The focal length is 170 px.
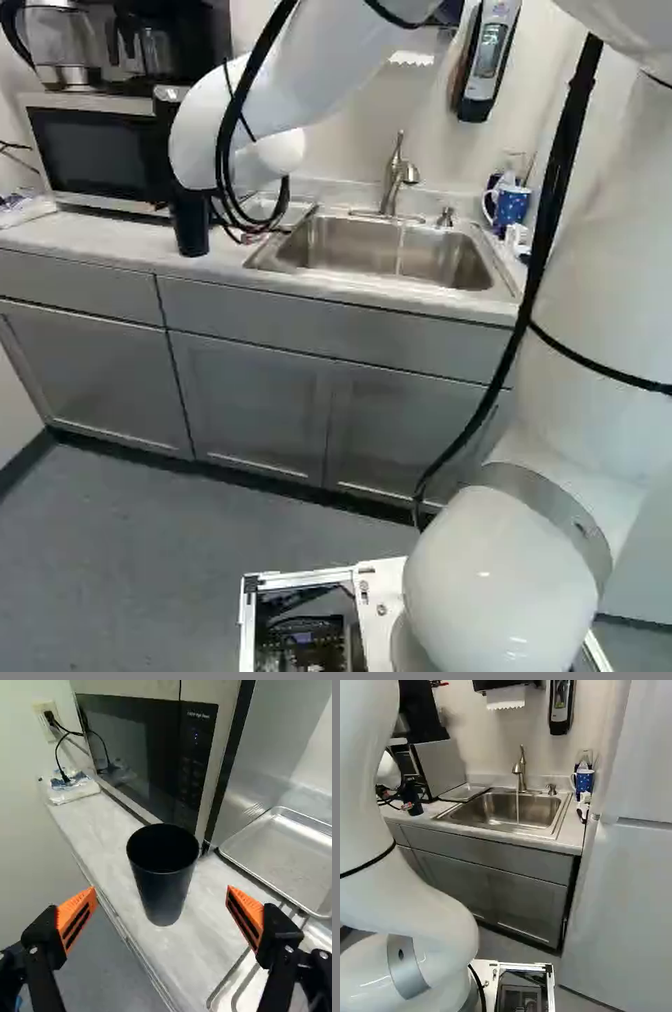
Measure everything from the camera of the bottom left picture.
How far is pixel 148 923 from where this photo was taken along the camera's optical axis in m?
0.293

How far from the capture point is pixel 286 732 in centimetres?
30.3

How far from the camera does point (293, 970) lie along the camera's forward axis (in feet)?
0.298

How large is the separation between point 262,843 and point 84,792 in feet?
2.021

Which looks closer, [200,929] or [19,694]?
[200,929]

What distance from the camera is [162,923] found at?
0.275 metres

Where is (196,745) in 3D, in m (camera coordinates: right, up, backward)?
(0.043, 0.142, -0.241)

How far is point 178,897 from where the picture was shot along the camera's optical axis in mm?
220

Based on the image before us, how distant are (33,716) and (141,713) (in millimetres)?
489

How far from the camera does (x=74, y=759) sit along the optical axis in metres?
0.648

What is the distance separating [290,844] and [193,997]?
43.3 cm

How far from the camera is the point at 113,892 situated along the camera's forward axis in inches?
13.26

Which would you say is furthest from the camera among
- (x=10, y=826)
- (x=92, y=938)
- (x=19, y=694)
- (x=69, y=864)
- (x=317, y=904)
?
(x=92, y=938)

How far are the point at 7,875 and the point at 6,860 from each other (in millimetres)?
87

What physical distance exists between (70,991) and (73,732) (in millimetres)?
1225

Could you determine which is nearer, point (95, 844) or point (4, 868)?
point (95, 844)

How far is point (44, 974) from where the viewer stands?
8.5 cm

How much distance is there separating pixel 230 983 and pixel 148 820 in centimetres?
38.4

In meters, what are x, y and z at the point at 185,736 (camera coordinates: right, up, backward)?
(0.028, 0.160, -0.248)

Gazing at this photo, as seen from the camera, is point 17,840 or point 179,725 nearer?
point 179,725

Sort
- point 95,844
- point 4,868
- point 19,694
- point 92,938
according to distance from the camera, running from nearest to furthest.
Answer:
point 95,844 < point 19,694 < point 4,868 < point 92,938

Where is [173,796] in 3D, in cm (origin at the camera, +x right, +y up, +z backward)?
(1.4, 9.8, -33.0)

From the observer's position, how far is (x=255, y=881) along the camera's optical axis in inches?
14.25
